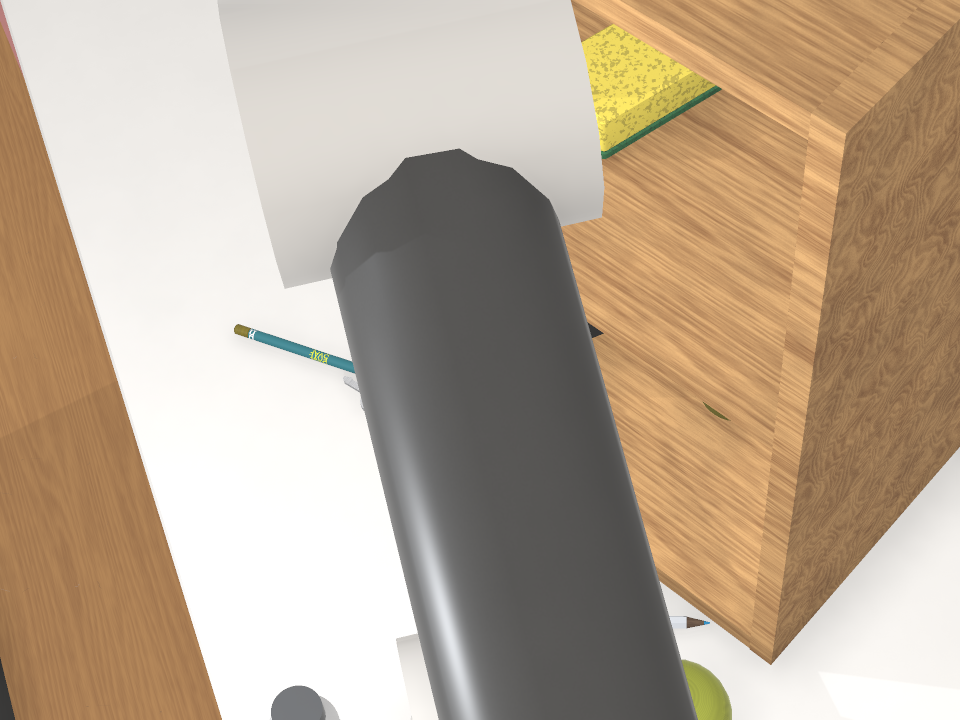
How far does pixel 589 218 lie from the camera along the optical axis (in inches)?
22.39

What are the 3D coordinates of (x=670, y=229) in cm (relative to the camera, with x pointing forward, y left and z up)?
(101.5, -10.4, 7.1)

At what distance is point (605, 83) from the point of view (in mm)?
1031

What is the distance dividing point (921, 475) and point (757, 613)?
15.7 centimetres

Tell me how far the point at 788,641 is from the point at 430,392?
69.1cm

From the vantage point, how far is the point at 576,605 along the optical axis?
498 millimetres

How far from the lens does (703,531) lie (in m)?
1.191

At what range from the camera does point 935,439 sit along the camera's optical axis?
1159mm

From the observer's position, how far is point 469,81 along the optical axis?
52.9 centimetres

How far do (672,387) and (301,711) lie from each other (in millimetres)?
348

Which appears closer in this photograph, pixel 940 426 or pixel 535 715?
pixel 535 715

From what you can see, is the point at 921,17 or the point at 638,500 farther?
the point at 638,500

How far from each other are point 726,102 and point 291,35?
0.566 meters

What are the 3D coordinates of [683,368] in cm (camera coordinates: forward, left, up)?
(96.6, -10.6, -0.4)

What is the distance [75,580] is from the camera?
202.8cm

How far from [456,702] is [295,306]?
2.769ft

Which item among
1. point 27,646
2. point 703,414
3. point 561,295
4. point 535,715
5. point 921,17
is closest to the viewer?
point 535,715

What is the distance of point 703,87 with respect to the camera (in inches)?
41.42

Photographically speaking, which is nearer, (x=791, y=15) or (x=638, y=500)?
(x=791, y=15)

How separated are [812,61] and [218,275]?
68.6cm

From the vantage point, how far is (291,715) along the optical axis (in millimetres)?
1067

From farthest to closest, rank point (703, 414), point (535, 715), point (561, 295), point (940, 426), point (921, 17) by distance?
point (703, 414) → point (940, 426) → point (921, 17) → point (561, 295) → point (535, 715)

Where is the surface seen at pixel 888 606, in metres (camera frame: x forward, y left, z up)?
(1.171, -0.257, -0.155)
